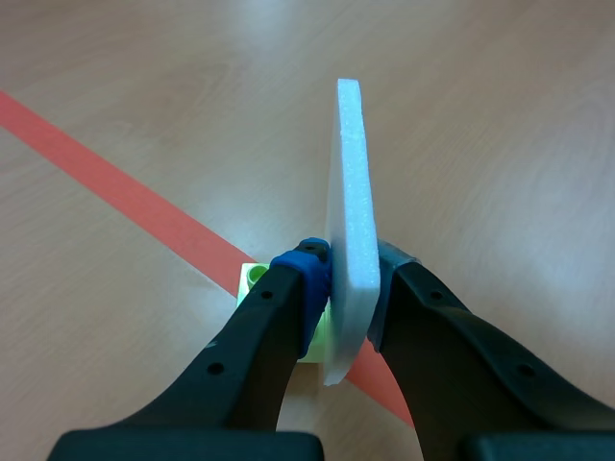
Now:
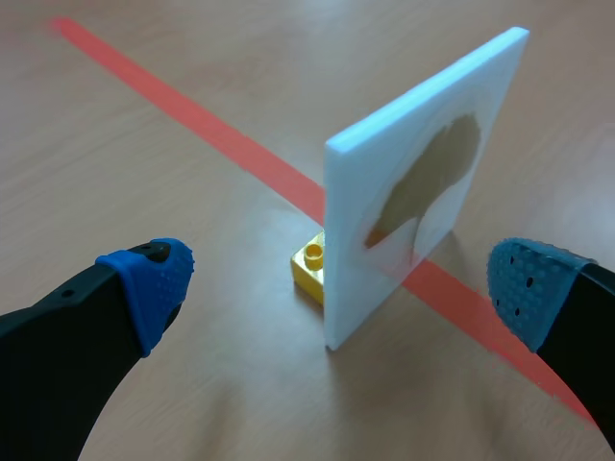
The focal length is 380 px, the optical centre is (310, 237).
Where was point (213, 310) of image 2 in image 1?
hidden
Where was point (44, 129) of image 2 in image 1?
out of view
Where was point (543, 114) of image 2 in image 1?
[484, 154]
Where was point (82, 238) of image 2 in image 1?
out of view
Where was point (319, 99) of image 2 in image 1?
[243, 144]
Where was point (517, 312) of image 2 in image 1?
on the gripper
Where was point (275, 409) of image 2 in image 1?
out of view
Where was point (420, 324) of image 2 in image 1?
[362, 427]
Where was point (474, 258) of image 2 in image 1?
hidden
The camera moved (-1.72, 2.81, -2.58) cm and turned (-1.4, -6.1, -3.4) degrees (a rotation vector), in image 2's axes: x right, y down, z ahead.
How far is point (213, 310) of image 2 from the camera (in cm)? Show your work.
In image 1: hidden, so can't triangulate
Depth by eye ≈ 16.0 cm
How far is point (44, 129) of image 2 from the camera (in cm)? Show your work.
In image 1: out of view, so can't triangulate
Depth by eye ≈ 22.7 cm
